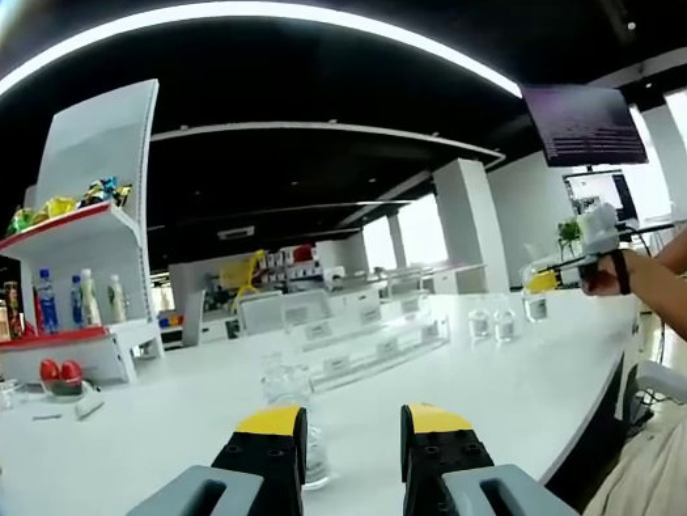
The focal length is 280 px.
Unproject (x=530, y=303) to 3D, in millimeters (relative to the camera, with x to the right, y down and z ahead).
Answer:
(300, 69, 367)

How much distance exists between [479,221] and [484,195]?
57.7cm

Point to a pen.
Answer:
[47, 417]

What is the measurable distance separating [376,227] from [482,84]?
372.1 cm

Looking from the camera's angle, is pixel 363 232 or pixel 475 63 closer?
pixel 475 63

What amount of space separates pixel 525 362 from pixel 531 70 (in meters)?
3.501

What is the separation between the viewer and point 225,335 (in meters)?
2.277

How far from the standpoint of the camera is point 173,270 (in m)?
5.572

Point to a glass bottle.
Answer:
(291, 401)

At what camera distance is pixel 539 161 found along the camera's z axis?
12.908ft

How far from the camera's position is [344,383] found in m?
0.455

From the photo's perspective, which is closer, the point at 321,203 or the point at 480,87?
the point at 480,87

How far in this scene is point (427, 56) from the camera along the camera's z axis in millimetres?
2213

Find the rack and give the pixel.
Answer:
(376, 343)

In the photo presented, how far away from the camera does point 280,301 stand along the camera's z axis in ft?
4.335

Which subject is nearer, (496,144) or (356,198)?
(496,144)

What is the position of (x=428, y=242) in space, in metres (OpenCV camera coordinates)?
(1.781, -0.326, 5.626)

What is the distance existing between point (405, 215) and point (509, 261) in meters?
2.477

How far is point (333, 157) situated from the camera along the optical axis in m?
4.068

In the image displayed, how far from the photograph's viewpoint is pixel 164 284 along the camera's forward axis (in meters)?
5.380
